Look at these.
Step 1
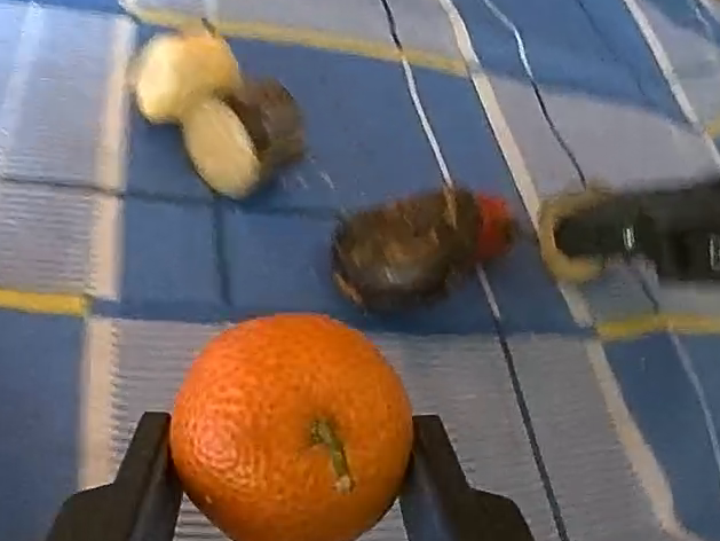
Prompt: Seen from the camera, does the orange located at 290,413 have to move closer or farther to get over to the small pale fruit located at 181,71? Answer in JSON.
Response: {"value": "farther"}

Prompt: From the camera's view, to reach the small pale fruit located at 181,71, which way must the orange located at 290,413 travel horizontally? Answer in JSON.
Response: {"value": "left"}

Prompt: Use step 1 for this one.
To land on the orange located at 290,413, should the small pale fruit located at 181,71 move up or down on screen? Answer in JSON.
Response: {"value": "down"}

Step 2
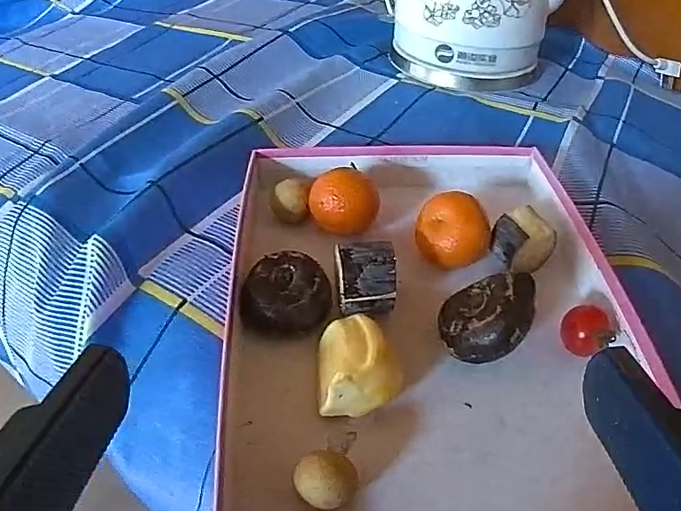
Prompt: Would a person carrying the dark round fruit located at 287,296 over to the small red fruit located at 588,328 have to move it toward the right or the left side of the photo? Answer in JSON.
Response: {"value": "right"}

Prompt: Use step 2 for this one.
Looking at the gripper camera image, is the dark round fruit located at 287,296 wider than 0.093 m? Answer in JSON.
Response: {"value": false}

